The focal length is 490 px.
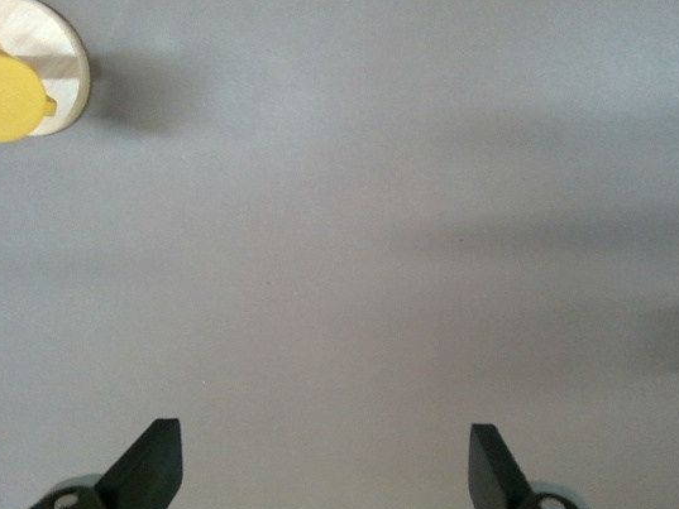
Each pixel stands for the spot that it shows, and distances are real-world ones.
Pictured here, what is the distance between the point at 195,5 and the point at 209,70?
0.193 feet

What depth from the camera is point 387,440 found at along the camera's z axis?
0.60 meters

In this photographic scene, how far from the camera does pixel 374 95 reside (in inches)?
19.11

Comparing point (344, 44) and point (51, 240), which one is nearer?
point (344, 44)

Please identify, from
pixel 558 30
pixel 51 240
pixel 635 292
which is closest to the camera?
pixel 558 30

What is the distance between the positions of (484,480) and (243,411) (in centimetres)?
51.5

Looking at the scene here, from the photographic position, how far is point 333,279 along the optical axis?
54.3 cm

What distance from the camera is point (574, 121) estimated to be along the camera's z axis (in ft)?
1.56

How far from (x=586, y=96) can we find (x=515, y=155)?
85 mm

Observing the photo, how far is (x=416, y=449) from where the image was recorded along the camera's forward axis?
0.60m

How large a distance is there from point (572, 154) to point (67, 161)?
1.727 feet

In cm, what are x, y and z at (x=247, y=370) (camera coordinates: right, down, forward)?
(-11.0, 13.9, 58.6)

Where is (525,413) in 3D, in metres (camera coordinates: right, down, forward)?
(0.221, 0.190, 0.569)

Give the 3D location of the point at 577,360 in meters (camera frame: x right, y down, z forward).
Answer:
(0.271, 0.121, 0.545)

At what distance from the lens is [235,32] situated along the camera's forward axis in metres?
0.48

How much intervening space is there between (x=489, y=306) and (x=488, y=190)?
0.13 metres

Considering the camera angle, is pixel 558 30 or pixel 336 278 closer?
pixel 558 30

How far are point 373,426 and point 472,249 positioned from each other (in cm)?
24.9

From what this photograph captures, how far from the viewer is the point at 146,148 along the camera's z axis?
52.2 cm

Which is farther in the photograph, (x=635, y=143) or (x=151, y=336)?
(x=151, y=336)

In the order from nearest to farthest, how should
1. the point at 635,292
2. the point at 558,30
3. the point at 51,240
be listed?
the point at 558,30 < the point at 635,292 < the point at 51,240

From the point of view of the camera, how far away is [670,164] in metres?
0.48

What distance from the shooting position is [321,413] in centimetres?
59.4
